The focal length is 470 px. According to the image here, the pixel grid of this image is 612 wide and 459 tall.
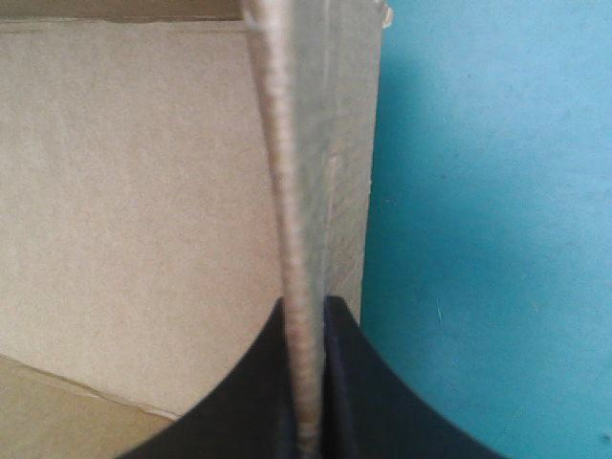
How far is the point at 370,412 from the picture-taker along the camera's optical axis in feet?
0.23

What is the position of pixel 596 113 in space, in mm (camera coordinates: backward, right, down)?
(-167, 102, -33)

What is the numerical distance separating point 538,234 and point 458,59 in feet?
0.24

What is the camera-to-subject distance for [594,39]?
16.3 cm

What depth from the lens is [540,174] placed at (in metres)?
0.18

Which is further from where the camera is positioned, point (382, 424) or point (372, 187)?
point (372, 187)

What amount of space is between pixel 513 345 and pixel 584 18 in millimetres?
124

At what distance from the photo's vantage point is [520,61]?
0.566 ft

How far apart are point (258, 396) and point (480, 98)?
14.6 centimetres

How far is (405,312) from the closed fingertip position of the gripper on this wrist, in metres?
0.09

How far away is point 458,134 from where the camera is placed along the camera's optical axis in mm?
185

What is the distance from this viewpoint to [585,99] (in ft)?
0.55

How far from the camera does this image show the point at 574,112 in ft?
0.56

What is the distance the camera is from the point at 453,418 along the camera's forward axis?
20.2 centimetres

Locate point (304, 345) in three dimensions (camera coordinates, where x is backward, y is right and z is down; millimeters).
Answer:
(-93, 0, 27)

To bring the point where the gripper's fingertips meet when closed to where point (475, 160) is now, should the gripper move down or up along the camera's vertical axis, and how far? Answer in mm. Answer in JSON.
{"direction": "up", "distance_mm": 50}

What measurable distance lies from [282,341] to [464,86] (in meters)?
0.13

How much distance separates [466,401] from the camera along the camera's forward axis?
199mm

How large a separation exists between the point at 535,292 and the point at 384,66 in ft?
0.35

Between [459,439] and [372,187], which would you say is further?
[372,187]

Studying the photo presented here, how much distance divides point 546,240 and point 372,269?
0.07 metres

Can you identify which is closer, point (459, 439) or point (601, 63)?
point (459, 439)

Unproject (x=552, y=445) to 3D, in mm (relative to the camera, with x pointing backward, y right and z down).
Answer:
(-189, 98, 94)

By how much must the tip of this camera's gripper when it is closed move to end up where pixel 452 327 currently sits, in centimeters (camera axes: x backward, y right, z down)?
(-7.5, 6.0, 1.8)

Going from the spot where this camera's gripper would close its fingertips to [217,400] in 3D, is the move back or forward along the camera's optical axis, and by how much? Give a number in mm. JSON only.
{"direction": "back", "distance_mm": 48}
